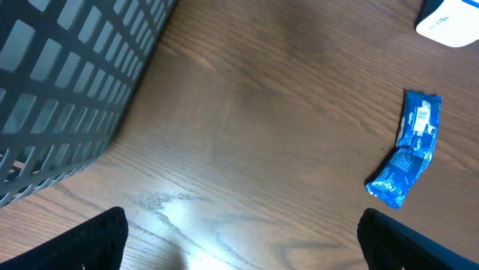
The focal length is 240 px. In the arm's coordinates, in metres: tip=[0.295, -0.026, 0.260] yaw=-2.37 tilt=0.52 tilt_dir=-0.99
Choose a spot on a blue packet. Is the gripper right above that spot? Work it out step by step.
Blue packet: at (409, 160)
Where the gripper would land: (220, 166)
Offset right in the image ≈ 0.286 m
Offset up in the image ≈ 0.012 m
Image right, in the arm's axes = (cos(yaw), sin(yaw)) = (cos(-2.37), sin(-2.37)) = (-0.717, -0.697)
Image up, in the arm's axes = (-sin(yaw), cos(yaw)) = (0.697, -0.717)
Move = offset right × image right + offset up × image up = 0.286 × (-0.717, -0.697) + 0.012 × (0.697, -0.717) = (-0.197, -0.208) m
Goal = tip + move = (0.295, -0.026) + (-0.197, -0.208) = (0.098, -0.234) m
Distance to move = √((-0.197)² + (-0.208)²) = 0.286 m
Lined up (within 0.02 m)? 0.286 ≥ 0.02, so no
